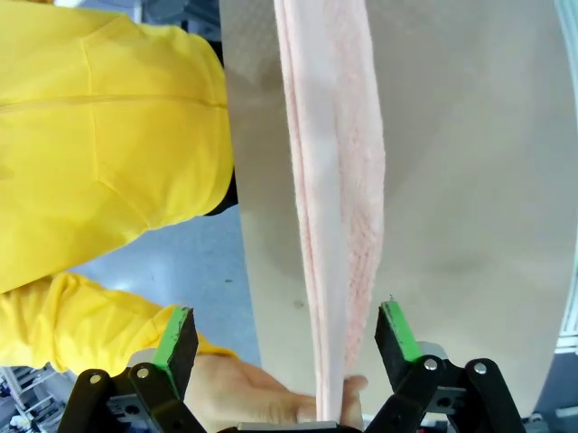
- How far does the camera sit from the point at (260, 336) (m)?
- Roughly 0.653 metres from the viewpoint.
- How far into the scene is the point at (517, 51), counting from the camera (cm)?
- Depth: 35.8 centimetres.
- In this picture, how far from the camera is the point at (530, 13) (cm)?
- Roughly 32.8 centimetres from the viewpoint.
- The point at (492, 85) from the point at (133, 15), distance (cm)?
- About 209.4 centimetres apart.
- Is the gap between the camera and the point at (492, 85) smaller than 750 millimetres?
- Yes.
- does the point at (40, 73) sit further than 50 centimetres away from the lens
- No.
